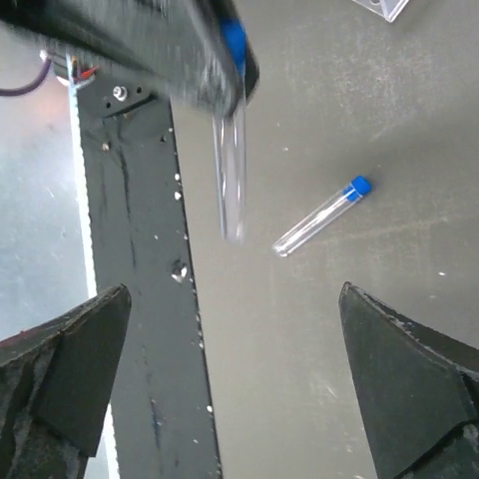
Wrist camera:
**Question:** Scanning the photo bottom row first and moving up, which gets encountered earlier, the test tube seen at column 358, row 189 or the blue cap seen at column 235, row 34?
**Answer:** The test tube

**Question:** Which of the test tube or the blue cap seen at column 235, row 34 sits with a smaller gap to the image's lower border?
**Answer:** The test tube

**Question:** Would the blue cap seen at column 235, row 34 need a longer hook than the test tube to pull it in to the camera?
**Answer:** No

**Question:** Would pushing the blue cap seen at column 235, row 34 toward the test tube send it rightward in this image?
**Answer:** Yes

**Question:** Shifting the gripper to the camera's right: is that moving closer to the test tube?
**Answer:** Yes

